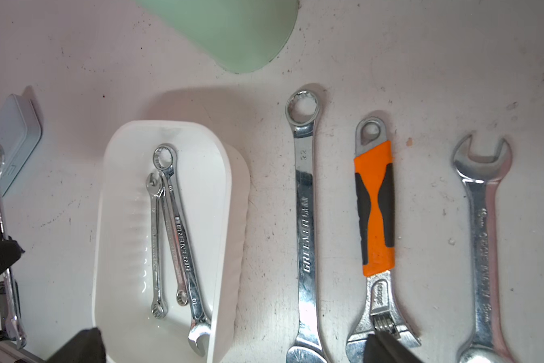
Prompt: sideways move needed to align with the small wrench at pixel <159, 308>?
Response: 10.6 cm left

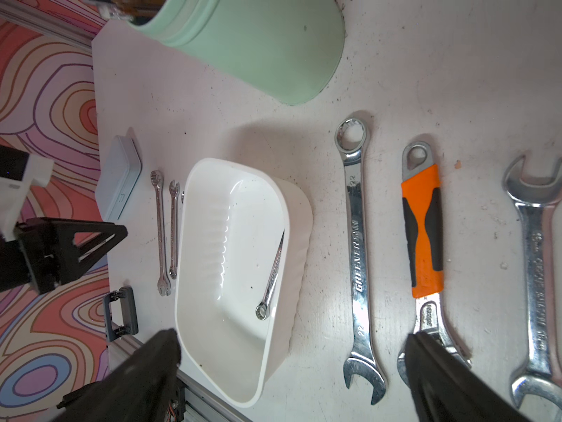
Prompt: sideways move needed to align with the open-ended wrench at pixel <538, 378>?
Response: 17.1 cm right

